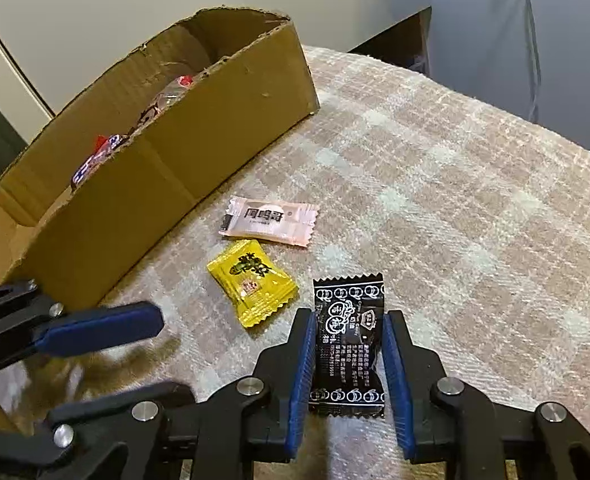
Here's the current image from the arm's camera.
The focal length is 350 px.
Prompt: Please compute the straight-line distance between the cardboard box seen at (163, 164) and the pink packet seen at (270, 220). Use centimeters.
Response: It comes to 6.2cm.

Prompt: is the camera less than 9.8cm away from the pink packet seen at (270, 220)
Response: no

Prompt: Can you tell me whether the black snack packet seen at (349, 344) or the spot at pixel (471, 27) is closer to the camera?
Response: That would be the black snack packet seen at (349, 344).

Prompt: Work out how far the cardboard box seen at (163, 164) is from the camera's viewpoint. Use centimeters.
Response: About 16.2cm from the camera.

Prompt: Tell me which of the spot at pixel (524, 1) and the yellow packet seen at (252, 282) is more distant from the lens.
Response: The more distant is the spot at pixel (524, 1).

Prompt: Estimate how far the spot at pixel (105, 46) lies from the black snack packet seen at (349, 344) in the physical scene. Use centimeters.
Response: Close to 37.0cm.

